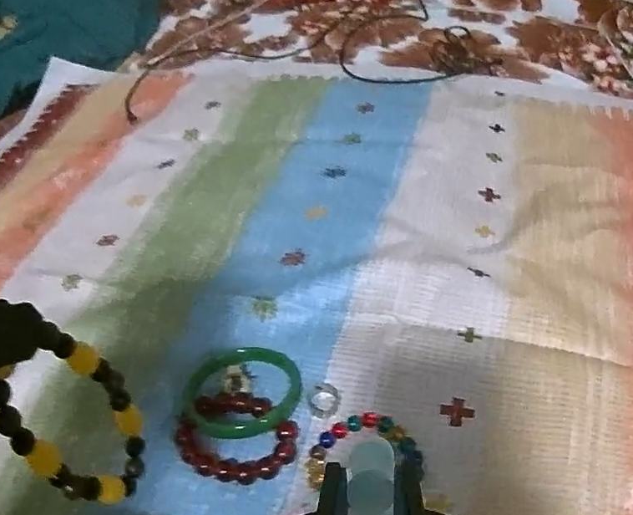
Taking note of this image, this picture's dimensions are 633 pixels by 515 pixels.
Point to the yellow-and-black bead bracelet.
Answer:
(79,422)

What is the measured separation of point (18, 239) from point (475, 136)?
1.601ft

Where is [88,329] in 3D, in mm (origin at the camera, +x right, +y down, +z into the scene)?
(-179, 49, 372)

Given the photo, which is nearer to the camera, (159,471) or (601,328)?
(159,471)

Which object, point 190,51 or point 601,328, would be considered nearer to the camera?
point 601,328

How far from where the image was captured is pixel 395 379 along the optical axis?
11.94 inches

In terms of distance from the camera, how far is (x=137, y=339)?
1.180ft

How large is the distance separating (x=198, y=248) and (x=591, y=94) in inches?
19.92

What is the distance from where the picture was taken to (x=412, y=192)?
0.44 meters

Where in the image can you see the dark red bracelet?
(237,452)

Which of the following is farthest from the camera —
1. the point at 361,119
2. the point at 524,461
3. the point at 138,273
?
the point at 361,119

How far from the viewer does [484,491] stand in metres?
0.24

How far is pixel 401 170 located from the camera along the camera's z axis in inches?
18.49

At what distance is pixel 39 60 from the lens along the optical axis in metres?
0.76

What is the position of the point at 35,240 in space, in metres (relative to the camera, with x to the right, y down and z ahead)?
(-0.292, -0.030, 0.480)

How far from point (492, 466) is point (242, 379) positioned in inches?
6.48

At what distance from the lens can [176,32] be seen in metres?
0.84

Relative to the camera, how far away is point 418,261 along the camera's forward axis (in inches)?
14.70

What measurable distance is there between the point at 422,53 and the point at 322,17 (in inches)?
8.21
